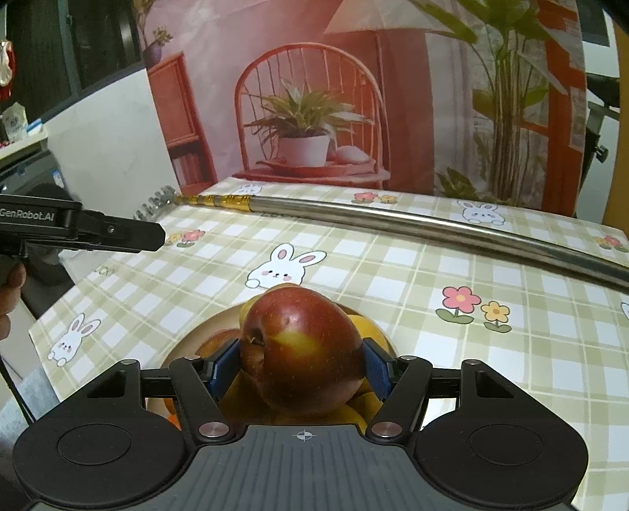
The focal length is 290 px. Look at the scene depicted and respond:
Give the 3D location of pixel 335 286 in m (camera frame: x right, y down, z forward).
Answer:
(0.036, 0.013, 0.331)

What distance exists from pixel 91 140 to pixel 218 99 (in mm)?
963

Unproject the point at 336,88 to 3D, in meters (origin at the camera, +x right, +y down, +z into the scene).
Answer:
(0.082, -0.451, 0.604)

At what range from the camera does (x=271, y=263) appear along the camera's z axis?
39.0 cm

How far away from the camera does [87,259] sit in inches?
40.03

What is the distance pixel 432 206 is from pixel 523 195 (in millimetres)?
362

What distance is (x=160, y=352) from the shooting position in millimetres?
291

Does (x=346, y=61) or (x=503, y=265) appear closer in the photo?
(x=503, y=265)

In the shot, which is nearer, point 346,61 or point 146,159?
point 346,61

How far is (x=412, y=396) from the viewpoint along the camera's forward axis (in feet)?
0.230

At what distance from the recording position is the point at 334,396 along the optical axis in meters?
0.114

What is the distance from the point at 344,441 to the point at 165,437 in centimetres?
3.8

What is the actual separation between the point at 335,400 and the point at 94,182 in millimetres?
1710

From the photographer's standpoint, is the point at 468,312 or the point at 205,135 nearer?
the point at 468,312

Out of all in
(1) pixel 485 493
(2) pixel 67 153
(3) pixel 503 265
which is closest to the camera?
(1) pixel 485 493

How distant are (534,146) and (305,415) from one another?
2.423 feet

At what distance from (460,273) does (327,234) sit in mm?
195

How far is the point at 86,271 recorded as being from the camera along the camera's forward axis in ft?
3.355

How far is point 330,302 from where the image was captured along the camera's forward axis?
0.127 meters

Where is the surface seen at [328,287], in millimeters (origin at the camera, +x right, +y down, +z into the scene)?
(28, 14, 332)

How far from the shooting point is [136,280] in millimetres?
417

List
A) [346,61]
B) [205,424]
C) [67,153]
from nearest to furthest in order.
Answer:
[205,424]
[346,61]
[67,153]

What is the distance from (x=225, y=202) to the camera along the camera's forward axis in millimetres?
552
